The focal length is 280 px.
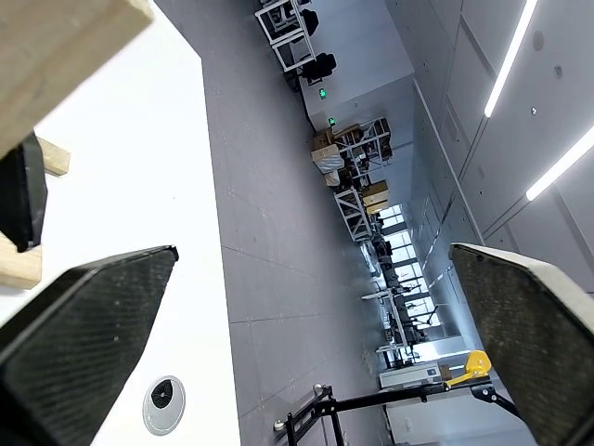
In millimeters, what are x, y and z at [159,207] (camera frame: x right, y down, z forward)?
(-214, -42, 405)

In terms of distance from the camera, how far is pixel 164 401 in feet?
1.047

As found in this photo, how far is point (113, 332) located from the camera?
0.066m

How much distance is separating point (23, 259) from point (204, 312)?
0.238m

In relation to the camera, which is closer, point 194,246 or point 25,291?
point 25,291

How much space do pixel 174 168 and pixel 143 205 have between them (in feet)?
0.356

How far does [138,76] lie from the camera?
44.5cm

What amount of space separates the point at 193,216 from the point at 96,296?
0.441 meters

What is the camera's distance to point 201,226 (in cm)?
48.5

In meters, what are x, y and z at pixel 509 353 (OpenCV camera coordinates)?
(0.049, 0.029, 0.069)

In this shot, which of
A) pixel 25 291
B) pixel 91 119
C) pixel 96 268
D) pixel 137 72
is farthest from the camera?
pixel 137 72

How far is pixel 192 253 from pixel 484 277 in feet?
1.408

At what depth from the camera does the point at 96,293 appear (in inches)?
2.38

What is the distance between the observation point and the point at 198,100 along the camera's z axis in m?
0.603

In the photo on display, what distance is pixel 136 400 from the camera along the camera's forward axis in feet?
0.957

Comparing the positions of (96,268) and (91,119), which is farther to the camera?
(91,119)

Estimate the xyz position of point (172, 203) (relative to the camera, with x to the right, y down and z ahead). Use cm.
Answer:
(-21.0, -5.1, 43.4)

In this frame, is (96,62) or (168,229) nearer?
(96,62)

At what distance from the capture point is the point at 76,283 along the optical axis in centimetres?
5.7

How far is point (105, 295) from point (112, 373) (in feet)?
0.063

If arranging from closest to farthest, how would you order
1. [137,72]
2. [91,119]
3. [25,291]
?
[25,291] < [91,119] < [137,72]

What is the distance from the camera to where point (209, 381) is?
393mm

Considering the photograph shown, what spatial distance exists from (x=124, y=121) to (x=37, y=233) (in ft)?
1.252
